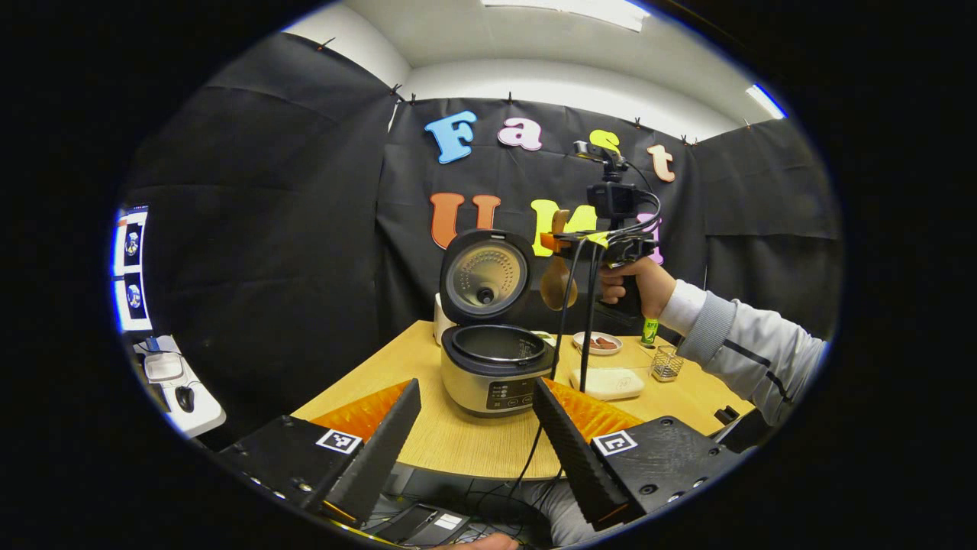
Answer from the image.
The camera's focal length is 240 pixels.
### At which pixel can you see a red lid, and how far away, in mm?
There isn't a red lid in this view.

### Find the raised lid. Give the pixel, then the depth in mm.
x=485, y=277, 573 mm

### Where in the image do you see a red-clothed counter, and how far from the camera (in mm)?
I can't see the red-clothed counter here.

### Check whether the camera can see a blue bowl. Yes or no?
no

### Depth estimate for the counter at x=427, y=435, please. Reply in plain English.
I'd estimate 328 mm.

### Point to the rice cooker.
x=493, y=367

